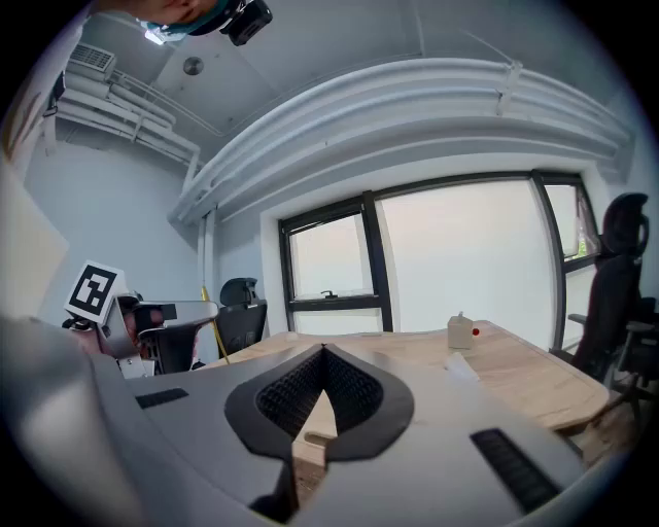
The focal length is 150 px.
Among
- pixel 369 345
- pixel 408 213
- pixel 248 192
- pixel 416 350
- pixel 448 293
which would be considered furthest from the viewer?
pixel 248 192

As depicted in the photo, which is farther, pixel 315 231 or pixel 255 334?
pixel 315 231

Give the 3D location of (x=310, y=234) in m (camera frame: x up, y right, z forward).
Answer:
(0.297, -0.181, 1.449)

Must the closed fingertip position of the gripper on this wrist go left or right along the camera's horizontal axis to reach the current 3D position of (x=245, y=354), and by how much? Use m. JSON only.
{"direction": "left", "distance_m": 0.422}

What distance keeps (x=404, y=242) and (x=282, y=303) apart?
1158mm

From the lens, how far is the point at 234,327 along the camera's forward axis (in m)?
0.84

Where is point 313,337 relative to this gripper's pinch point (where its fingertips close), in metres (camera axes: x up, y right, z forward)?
(-0.381, -0.090, 0.787)

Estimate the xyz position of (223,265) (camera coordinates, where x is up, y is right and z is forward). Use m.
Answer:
(0.005, -1.100, 1.445)

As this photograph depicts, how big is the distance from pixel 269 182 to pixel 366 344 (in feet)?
4.70

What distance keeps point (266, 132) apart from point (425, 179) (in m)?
1.20

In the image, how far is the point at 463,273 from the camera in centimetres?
95.9

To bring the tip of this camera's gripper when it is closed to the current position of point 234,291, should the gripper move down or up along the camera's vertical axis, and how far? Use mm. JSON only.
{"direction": "down", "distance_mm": 109}

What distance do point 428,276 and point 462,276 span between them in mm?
269

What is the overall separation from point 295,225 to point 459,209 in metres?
1.44

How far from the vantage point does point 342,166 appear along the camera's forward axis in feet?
3.39

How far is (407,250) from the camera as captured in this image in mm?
1135

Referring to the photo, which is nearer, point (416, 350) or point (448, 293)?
point (416, 350)

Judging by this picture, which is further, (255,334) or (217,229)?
(217,229)

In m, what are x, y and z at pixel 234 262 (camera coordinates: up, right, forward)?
(0.025, -0.923, 1.374)

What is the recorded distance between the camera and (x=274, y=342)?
853mm

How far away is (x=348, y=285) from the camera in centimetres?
129.3

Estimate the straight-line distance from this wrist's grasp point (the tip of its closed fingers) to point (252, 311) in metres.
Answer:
1.05

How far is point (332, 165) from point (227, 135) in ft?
4.79

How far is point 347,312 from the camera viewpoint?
126.4 cm

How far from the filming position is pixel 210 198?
45.36 inches

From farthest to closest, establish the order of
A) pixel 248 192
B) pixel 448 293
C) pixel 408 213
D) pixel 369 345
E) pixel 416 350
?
pixel 248 192, pixel 408 213, pixel 448 293, pixel 369 345, pixel 416 350

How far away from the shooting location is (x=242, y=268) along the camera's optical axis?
4.319 feet
